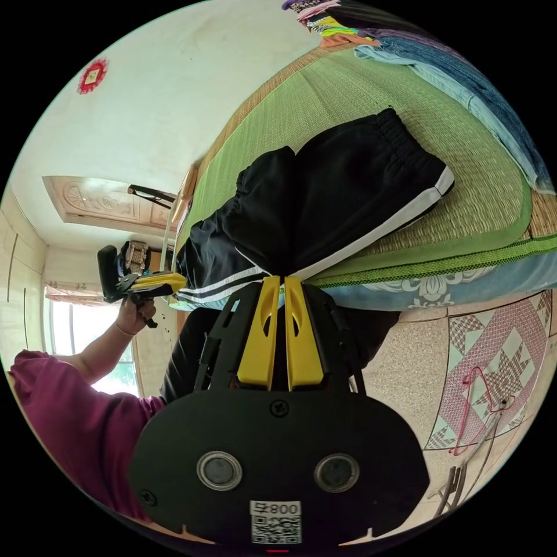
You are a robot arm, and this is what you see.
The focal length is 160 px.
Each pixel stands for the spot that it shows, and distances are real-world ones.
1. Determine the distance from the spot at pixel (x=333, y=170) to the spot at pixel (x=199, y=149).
115 cm
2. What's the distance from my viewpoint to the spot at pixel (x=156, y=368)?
222 cm
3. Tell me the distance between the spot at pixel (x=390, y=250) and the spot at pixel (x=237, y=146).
61 cm
